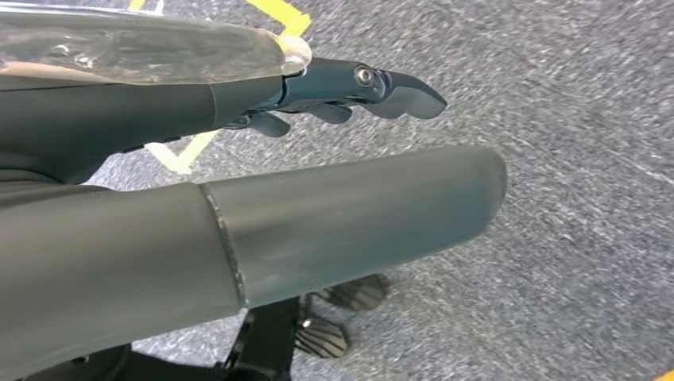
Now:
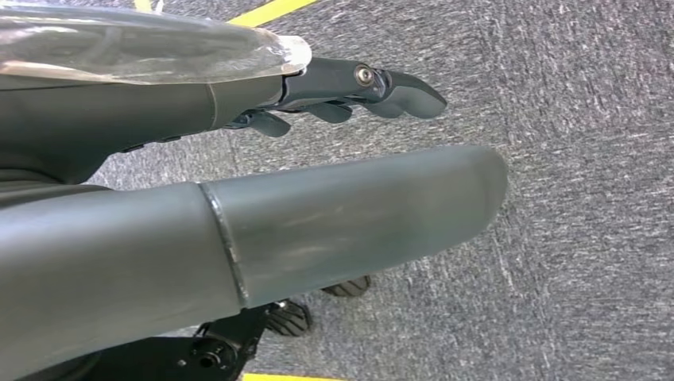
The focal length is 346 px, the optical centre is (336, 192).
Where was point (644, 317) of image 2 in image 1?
out of view
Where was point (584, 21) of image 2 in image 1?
out of view
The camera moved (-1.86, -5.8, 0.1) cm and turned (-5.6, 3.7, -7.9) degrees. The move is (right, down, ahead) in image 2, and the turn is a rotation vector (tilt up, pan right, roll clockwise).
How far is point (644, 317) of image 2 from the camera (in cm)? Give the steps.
In image 1: out of view, so can't triangulate
Depth by eye ≈ 72.5 cm
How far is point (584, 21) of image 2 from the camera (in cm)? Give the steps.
In image 1: out of view, so can't triangulate
Depth by eye ≈ 66.3 cm
